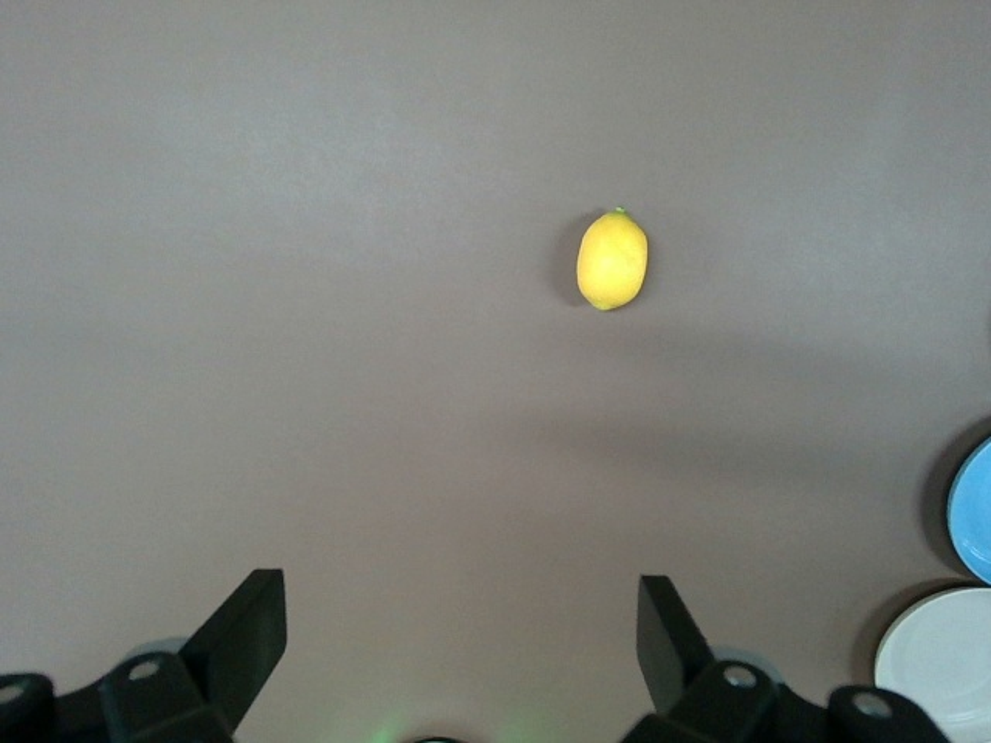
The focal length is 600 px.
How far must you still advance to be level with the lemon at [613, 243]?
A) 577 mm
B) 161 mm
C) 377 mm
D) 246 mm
C) 377 mm
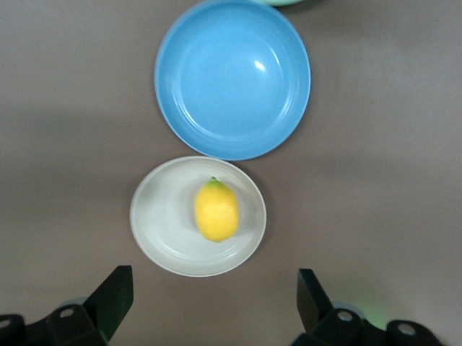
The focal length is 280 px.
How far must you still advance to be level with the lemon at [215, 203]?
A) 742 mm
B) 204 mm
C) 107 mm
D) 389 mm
B) 204 mm
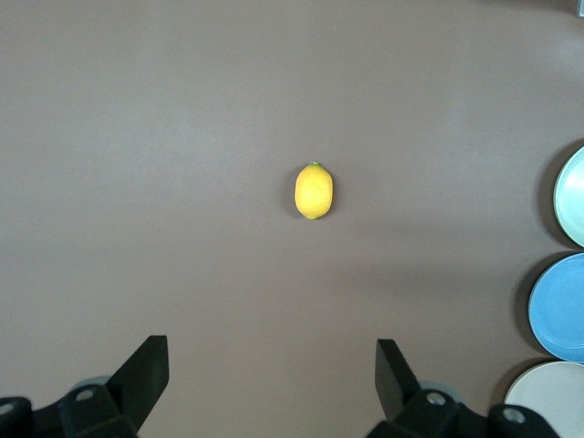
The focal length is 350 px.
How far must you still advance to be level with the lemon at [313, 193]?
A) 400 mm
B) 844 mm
A) 400 mm
